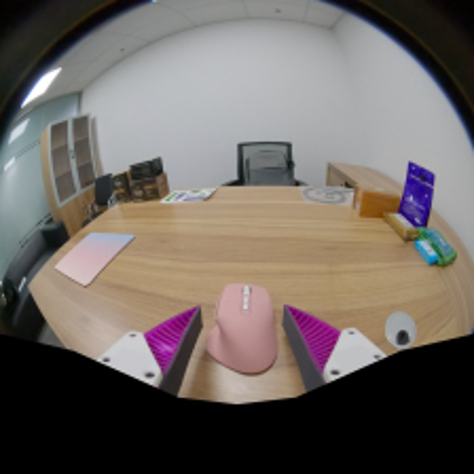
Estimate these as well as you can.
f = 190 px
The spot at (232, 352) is 2.2 cm above the work surface.
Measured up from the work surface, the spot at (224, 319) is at 4.2 cm.
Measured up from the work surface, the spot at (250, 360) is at 1.9 cm.
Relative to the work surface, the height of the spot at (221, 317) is 4.3 cm.
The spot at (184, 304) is 0.0 cm above the work surface.
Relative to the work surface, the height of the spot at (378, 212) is 1.8 cm.
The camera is 20.7 cm above the work surface.
